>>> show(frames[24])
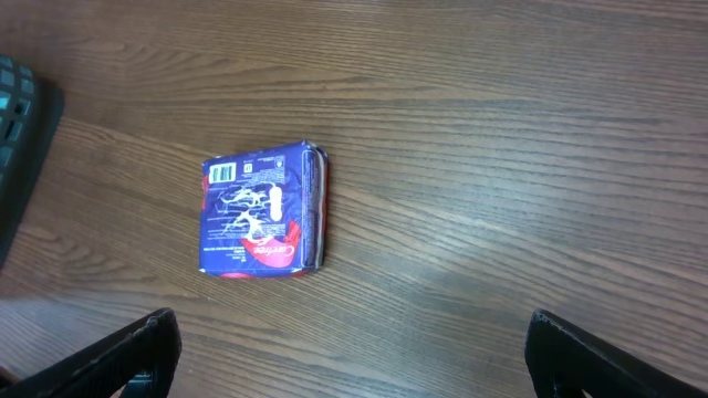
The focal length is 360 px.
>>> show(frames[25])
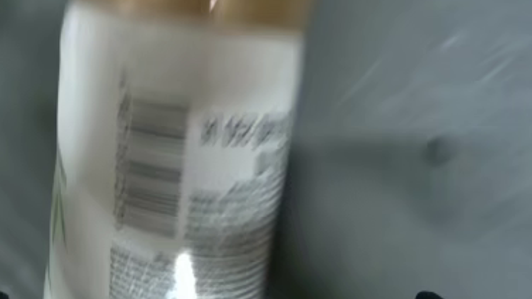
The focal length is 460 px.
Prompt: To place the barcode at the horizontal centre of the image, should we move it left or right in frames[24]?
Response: right

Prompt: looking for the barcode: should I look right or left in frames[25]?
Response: left

